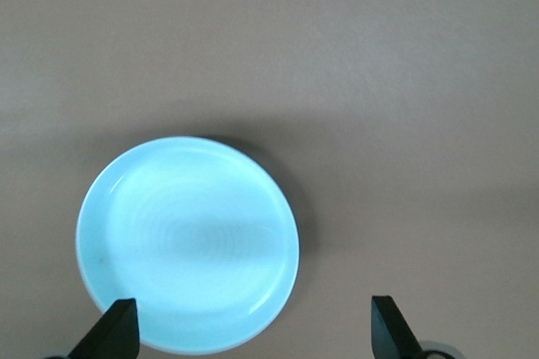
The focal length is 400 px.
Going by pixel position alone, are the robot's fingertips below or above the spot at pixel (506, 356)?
above
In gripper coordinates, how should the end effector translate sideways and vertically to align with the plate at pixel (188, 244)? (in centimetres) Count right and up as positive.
(-6.7, -3.4)
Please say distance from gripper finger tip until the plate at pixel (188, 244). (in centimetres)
19.0
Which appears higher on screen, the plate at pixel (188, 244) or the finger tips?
the plate at pixel (188, 244)
